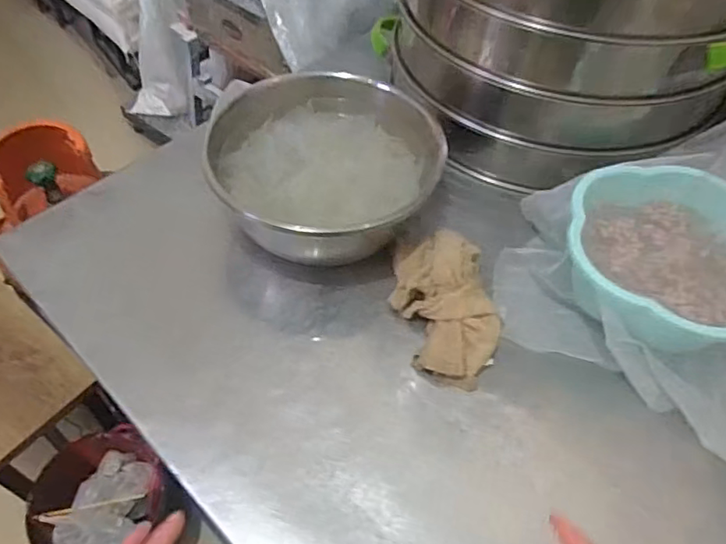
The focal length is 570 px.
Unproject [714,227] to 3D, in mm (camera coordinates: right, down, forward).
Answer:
(476, -61, 808)

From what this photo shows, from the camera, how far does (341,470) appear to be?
0.632 metres

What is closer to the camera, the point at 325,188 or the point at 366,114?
the point at 325,188

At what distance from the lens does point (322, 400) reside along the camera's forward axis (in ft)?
2.234

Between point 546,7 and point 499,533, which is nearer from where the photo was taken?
point 499,533

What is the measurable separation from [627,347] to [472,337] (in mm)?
180

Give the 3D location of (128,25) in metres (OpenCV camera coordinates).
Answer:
(-0.810, -0.851, 1.905)

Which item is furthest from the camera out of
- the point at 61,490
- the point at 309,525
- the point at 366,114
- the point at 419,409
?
the point at 61,490

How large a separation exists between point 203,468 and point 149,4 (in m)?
1.585

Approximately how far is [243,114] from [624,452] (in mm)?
670

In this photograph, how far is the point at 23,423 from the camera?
0.923 meters

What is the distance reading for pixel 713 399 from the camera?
680mm

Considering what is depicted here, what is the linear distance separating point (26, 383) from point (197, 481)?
0.526 meters

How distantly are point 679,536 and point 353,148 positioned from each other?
63.3cm

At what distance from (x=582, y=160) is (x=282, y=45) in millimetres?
630

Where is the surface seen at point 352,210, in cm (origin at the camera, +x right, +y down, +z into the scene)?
(-1.5, -8.7, 80.3)

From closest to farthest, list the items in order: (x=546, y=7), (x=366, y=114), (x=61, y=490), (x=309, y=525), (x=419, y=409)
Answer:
(x=309, y=525) → (x=419, y=409) → (x=546, y=7) → (x=366, y=114) → (x=61, y=490)

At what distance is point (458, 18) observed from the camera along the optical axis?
2.910 ft

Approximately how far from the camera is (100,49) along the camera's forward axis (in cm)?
249.5

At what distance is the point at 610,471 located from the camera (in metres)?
0.644

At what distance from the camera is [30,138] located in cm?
103.1

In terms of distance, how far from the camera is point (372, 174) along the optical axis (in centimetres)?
84.6
